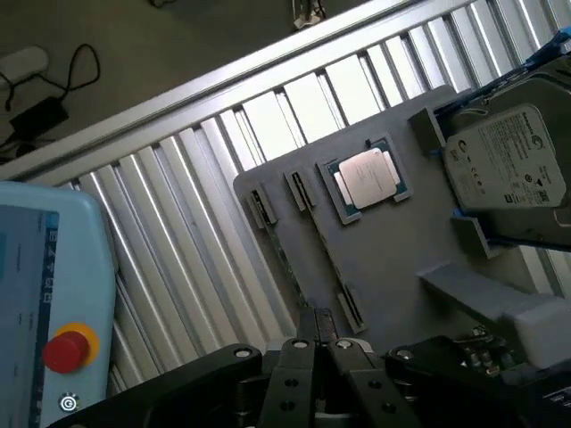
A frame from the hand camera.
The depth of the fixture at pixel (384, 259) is 0.306 metres.
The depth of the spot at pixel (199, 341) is 0.322 metres.
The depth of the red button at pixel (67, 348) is 0.265 metres.
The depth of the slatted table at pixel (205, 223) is 0.318 metres.
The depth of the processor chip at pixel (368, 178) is 0.289 metres.
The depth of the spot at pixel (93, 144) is 0.320 metres.
